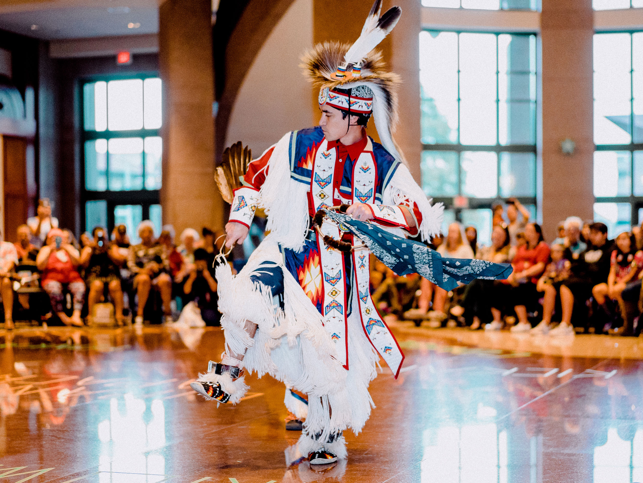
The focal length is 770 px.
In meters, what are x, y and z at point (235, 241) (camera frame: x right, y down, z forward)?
(-0.38, 0.00, 3.45)

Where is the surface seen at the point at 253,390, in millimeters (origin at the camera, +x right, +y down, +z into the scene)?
(-465, 1013, 5251)

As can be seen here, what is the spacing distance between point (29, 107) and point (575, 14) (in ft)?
44.7

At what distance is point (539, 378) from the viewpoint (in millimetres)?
5523

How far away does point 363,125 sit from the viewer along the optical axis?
359cm

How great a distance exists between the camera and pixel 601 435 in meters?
3.71

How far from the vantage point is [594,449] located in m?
3.44

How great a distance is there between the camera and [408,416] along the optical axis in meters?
4.26

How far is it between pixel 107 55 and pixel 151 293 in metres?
11.5

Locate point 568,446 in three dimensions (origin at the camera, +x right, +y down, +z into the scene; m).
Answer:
(1.12, 0.93, 3.49)

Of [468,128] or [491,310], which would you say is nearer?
[491,310]

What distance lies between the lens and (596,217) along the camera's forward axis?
19.3 meters

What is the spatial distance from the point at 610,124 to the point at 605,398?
16052 mm

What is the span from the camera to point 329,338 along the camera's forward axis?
3.36m

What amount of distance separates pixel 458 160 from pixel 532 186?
2020mm

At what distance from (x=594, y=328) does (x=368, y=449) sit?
6060 millimetres

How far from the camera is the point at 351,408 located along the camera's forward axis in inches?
133

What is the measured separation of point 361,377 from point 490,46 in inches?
693

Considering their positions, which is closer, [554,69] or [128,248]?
[128,248]

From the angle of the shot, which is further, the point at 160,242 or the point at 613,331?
the point at 160,242

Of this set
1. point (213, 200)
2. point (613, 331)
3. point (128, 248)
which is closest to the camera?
point (613, 331)

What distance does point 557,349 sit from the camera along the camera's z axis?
284 inches

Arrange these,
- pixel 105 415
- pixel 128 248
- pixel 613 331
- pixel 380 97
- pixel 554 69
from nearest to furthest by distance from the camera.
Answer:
pixel 380 97 < pixel 105 415 < pixel 613 331 < pixel 128 248 < pixel 554 69
